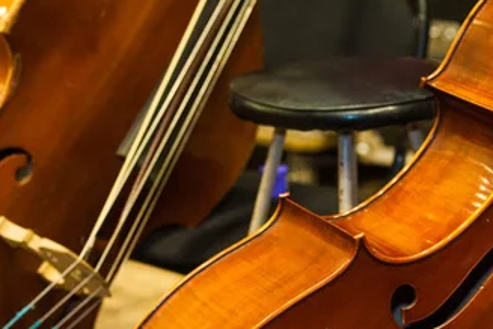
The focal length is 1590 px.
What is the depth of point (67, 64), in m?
2.153
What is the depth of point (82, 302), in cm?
219.0
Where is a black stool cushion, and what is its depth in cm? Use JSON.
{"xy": [335, 94], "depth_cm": 224.9}
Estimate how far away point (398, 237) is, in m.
1.953
